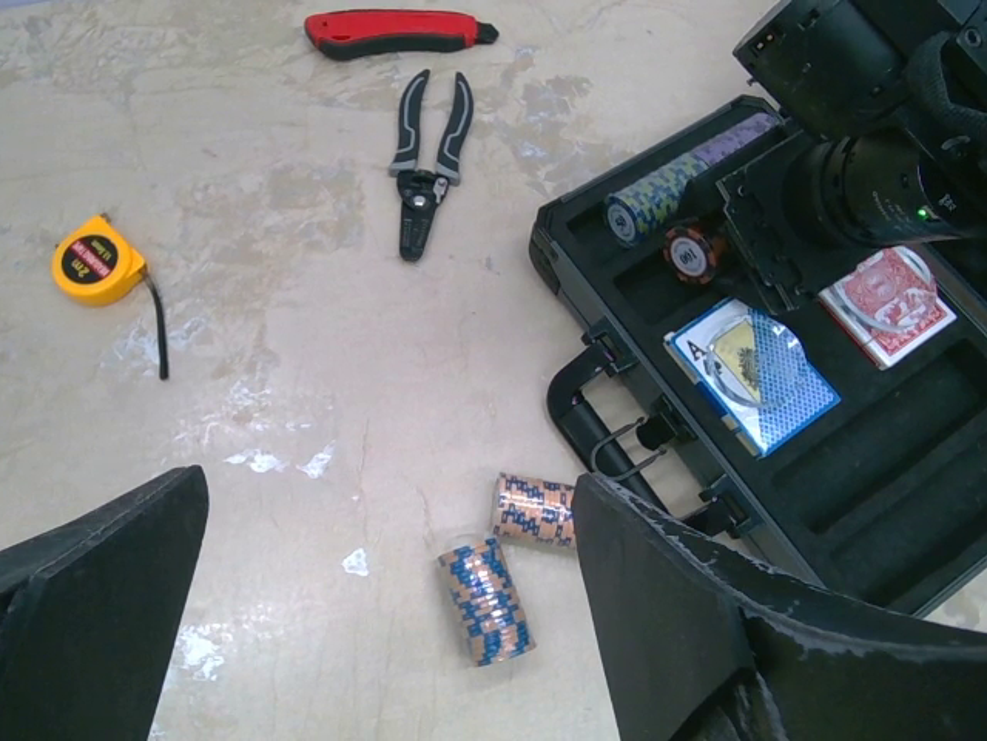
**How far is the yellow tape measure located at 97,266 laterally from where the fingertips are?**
Best guess: 22.4 centimetres left.

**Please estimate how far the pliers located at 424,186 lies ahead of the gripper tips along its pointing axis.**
It's 36.9 centimetres.

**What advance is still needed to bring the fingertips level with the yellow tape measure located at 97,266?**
Still 29.1 centimetres.

